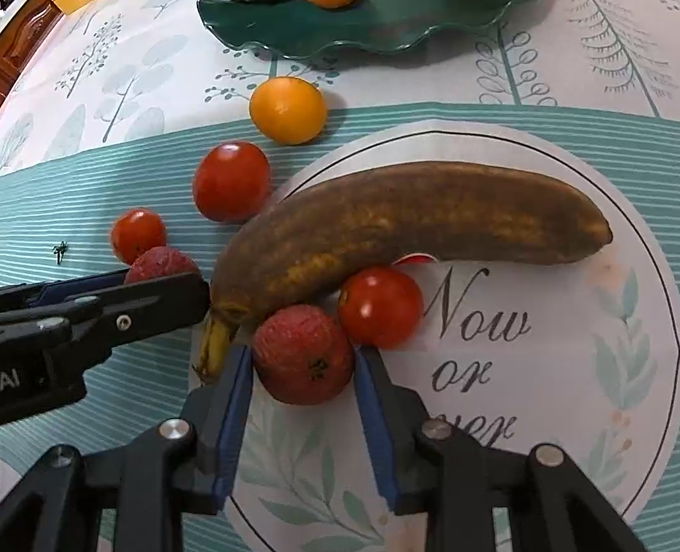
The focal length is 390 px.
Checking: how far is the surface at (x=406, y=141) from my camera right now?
160 mm

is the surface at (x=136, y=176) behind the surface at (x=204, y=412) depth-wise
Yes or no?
yes

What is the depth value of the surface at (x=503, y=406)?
120 mm

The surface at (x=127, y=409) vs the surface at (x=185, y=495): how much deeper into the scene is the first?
87 mm

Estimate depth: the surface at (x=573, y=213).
107 mm

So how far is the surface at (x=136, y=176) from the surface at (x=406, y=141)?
152 mm

